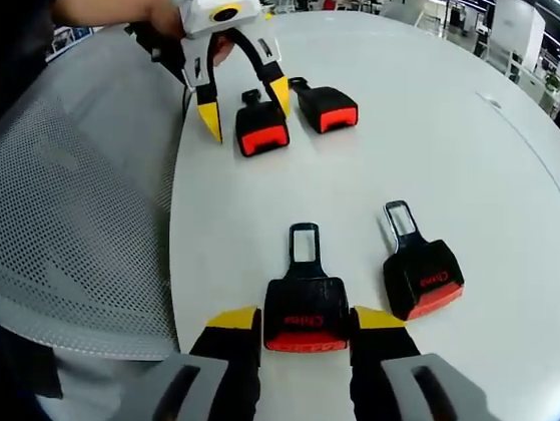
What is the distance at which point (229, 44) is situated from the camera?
19.7cm

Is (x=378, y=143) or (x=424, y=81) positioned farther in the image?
(x=424, y=81)

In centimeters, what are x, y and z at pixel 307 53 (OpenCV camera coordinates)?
(5.2, -35.3, 37.9)

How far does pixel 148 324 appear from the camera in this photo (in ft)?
0.425

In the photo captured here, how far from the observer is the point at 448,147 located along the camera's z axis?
0.191 m

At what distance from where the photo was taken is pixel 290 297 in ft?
0.371

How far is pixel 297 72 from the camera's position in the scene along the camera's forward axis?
321 millimetres

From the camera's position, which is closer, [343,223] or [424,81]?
[343,223]

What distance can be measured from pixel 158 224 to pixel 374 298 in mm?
210

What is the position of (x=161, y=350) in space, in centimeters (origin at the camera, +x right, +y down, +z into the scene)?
(-9.9, 11.1, 12.5)

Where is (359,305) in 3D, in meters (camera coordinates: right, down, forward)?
(0.052, 0.063, 0.125)

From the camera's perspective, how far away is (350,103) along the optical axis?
19.7 cm

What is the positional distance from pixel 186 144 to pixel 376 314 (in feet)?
0.892

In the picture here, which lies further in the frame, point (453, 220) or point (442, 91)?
point (442, 91)

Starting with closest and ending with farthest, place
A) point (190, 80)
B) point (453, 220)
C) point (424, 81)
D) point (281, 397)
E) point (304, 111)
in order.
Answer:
point (281, 397)
point (453, 220)
point (190, 80)
point (304, 111)
point (424, 81)

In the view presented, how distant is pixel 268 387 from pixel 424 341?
11.1 centimetres

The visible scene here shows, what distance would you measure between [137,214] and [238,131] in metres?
0.134

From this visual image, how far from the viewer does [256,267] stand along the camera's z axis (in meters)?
0.151

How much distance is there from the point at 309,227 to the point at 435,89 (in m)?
0.380

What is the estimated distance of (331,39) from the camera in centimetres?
43.0

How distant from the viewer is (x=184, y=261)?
0.532ft

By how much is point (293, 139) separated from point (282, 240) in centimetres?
11.6

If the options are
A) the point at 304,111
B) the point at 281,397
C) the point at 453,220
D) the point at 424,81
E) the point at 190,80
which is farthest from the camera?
the point at 424,81
